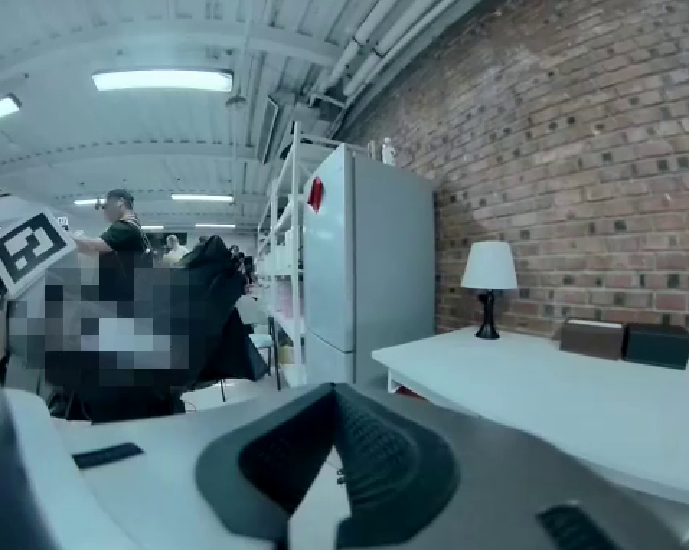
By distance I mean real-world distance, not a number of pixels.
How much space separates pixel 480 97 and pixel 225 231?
4599mm

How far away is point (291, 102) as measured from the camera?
1794mm

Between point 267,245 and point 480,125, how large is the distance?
2.663 metres

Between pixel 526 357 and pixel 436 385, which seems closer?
pixel 436 385

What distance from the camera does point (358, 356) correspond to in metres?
0.850

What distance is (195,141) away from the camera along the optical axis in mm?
2474

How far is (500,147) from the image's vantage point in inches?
30.39

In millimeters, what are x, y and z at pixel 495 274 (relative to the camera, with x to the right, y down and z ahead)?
(525, -3, 673)

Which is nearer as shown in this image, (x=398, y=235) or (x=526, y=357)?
(x=526, y=357)

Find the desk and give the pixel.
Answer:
[603, 415]

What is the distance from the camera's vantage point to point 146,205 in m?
3.609

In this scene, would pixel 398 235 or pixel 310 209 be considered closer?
pixel 398 235

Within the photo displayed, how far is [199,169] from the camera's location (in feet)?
10.493

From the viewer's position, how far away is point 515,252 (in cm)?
76.6

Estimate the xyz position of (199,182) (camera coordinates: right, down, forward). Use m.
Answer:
(-2.885, -1.870, 3.633)

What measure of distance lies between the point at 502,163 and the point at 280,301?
6.100 feet

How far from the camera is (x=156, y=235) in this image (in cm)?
401.4

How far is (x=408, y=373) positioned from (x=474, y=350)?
29.2 cm
